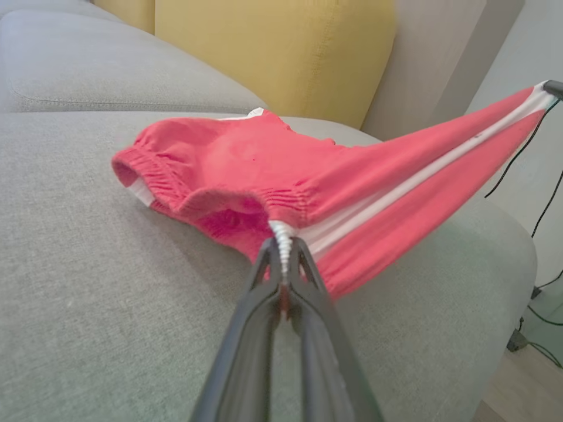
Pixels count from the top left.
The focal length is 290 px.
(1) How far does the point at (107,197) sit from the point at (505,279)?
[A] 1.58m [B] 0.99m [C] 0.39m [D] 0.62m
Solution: [C] 0.39m
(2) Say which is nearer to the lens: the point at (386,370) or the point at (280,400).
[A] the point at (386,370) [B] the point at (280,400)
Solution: [B] the point at (280,400)
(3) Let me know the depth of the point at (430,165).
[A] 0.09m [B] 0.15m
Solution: [B] 0.15m
